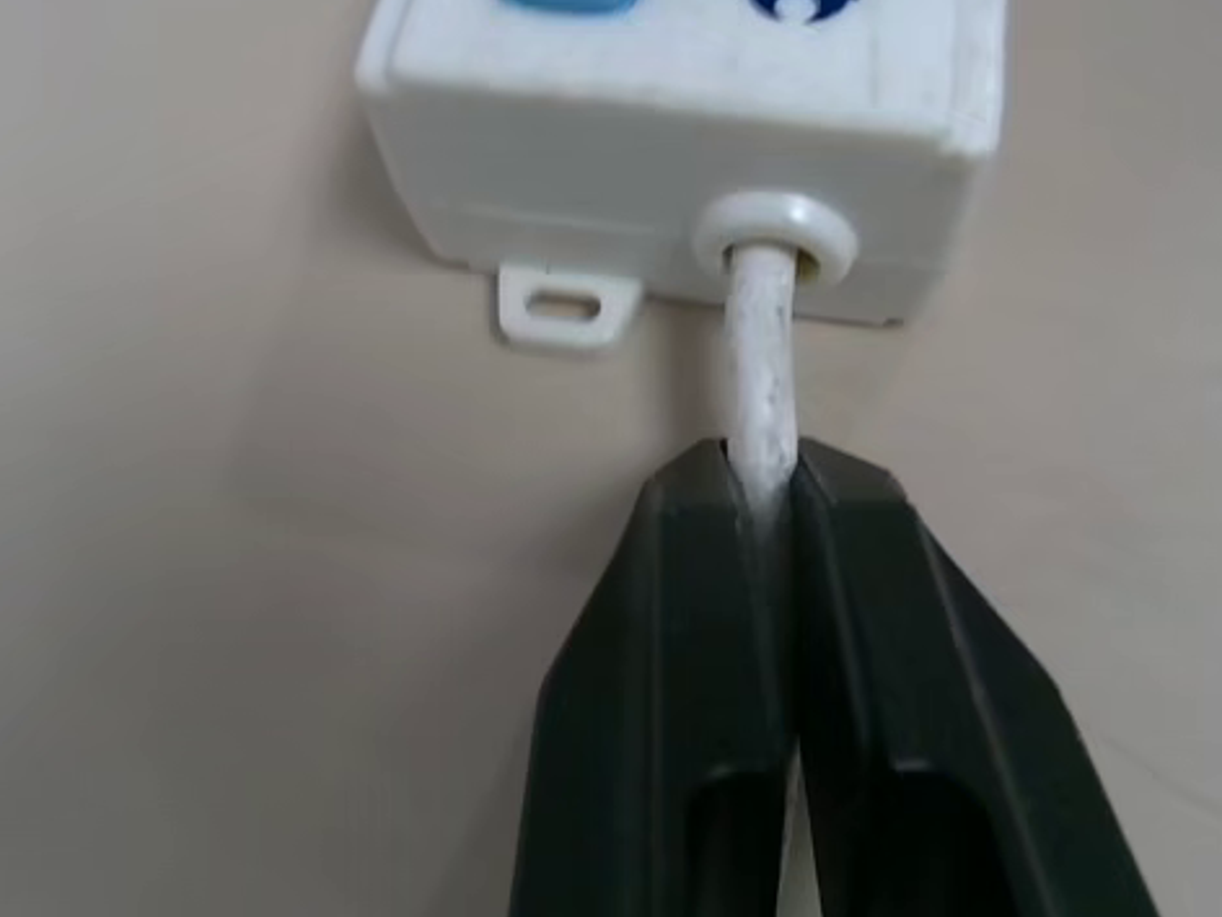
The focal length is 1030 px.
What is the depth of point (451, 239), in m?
0.120
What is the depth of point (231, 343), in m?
0.126
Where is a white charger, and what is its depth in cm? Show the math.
Position in the image: (692, 11)
Endpoints: (358, 63), (1000, 63)
Size in the image = 1000 - 358 = 642 px
Real size: about 6.3 cm
Distance from the camera = focal length * real size / size in the image = 1030 * 6.3 / 642 = 10.1 cm
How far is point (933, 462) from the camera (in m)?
0.116
